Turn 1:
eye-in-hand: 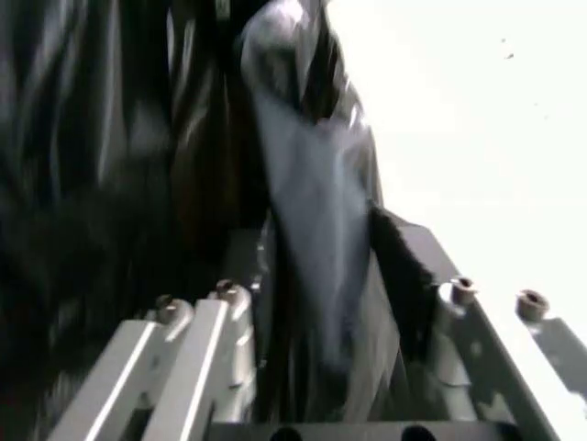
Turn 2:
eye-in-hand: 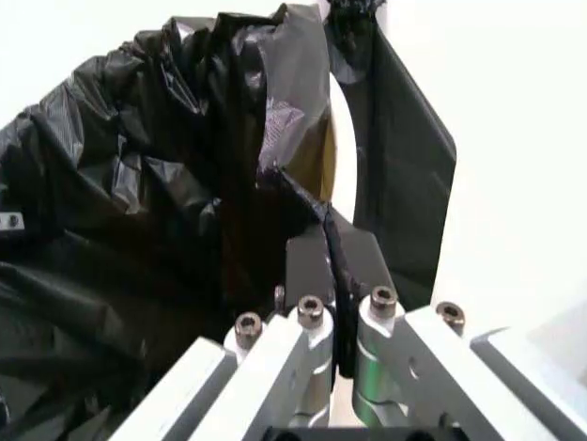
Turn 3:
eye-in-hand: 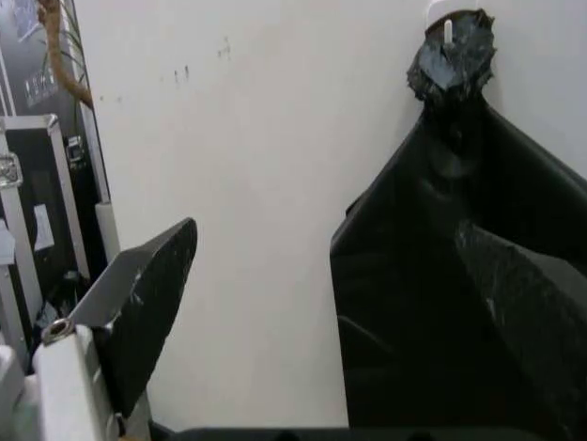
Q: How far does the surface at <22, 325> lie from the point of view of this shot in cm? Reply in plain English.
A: About 76.0 cm.
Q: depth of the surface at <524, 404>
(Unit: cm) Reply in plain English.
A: It's 29.3 cm away.
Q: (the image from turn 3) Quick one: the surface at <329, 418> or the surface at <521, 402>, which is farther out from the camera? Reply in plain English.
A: the surface at <329, 418>
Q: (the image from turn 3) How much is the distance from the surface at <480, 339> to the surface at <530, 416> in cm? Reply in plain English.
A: Best guess: 6.8 cm.
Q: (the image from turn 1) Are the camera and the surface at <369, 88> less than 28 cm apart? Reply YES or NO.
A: NO
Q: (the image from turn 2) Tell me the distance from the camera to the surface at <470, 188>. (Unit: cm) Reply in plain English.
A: About 38.2 cm from the camera.
